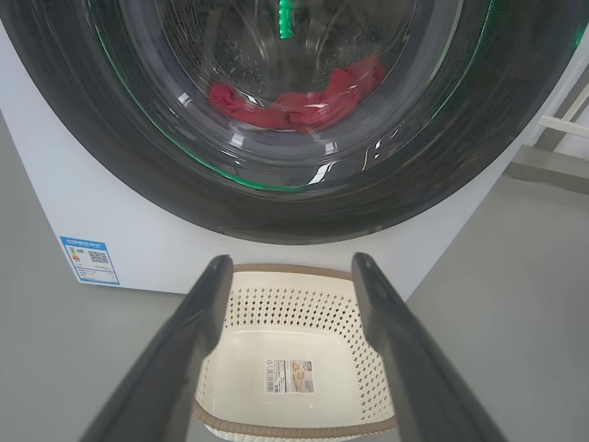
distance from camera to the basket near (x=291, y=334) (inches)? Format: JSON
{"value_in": 20.5}
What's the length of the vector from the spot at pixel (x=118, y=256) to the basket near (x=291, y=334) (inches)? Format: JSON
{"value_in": 12.2}
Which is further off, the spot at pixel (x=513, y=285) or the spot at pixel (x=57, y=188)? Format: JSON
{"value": "spot at pixel (x=513, y=285)"}
